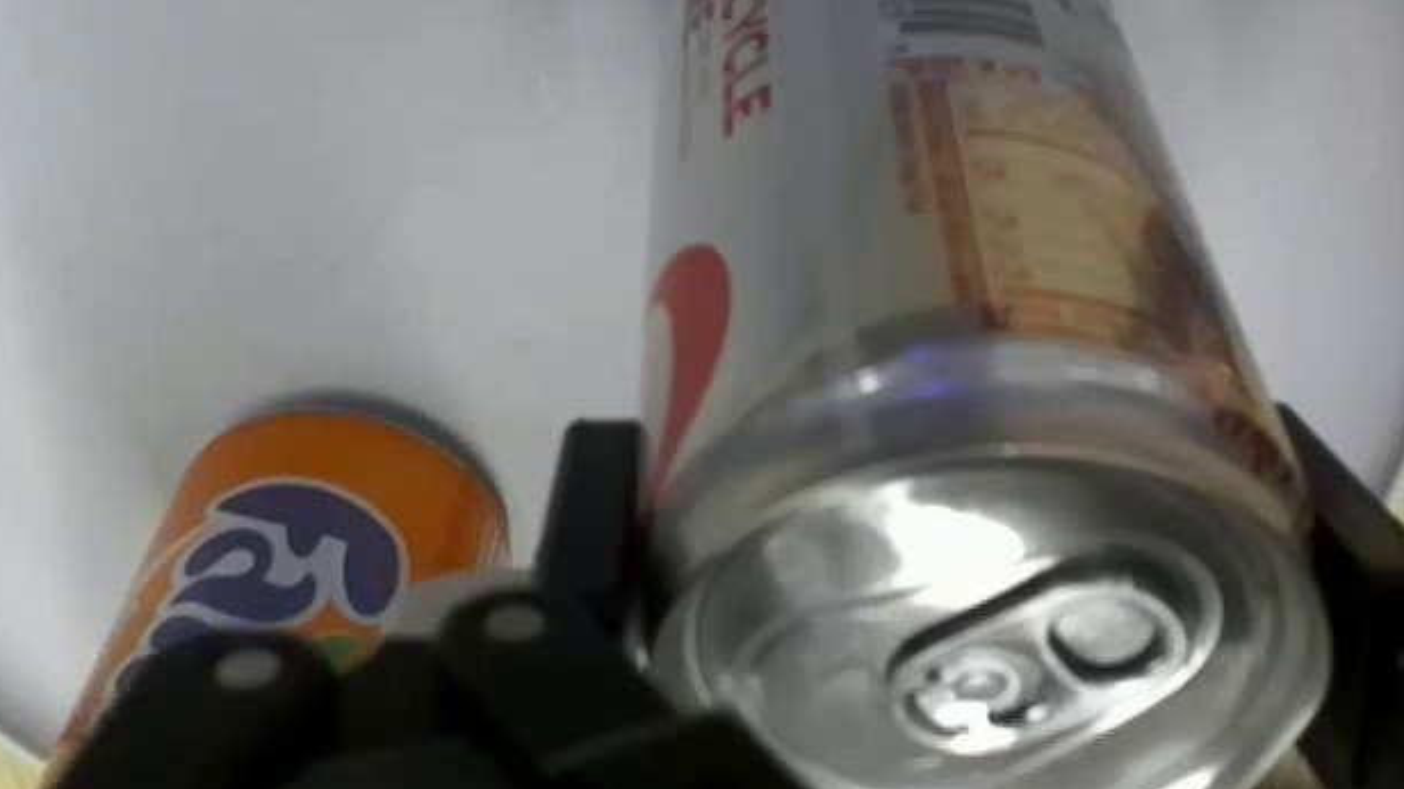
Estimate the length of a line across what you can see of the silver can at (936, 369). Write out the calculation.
Actual size ≈ 5.3 cm
Edge pixels: (643, 382), (1251, 356)
Size in the image = √((1251 − 643)² + (382 − 356)²) = 609 px
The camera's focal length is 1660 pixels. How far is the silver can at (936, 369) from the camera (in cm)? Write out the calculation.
Depth = focal length × actual size / size in the image = 1660 × 5.3 / 609 = 14.4 cm
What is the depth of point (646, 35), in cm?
23.2
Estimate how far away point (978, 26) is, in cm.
16.7
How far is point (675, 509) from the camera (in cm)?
13.9
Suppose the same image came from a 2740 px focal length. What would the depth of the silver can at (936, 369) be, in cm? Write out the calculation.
Depth = focal length × actual size / size in the image = 2740 × 5.3 / 609 = 23.8 cm
